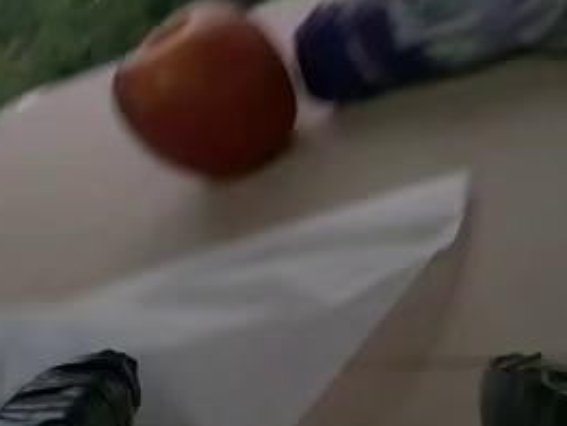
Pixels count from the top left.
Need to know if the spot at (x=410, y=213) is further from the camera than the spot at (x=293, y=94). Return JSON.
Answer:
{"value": false}
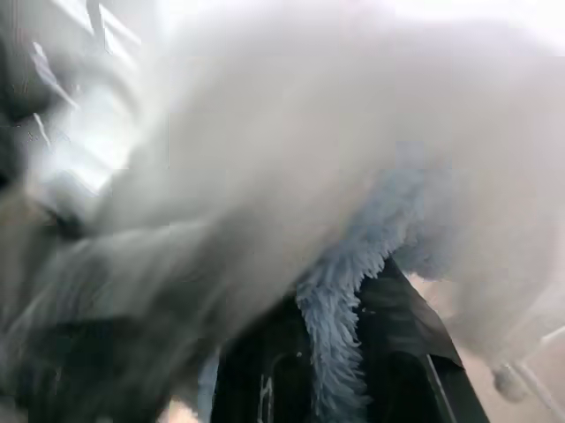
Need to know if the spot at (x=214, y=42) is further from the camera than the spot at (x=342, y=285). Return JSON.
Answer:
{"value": true}
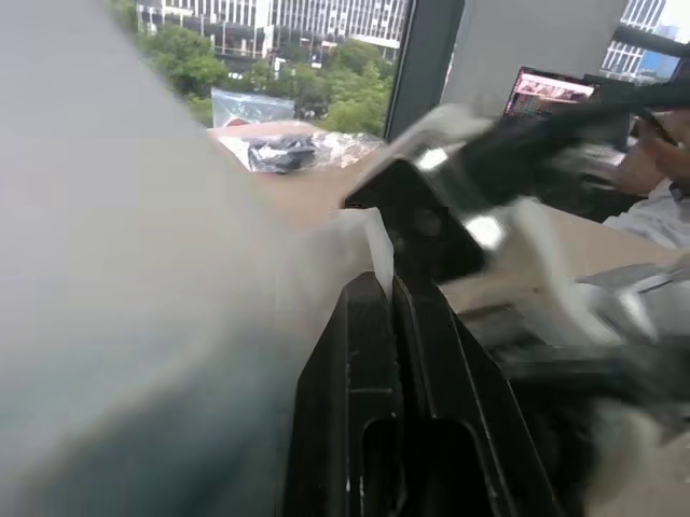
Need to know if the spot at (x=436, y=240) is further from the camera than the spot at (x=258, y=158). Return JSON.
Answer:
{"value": false}
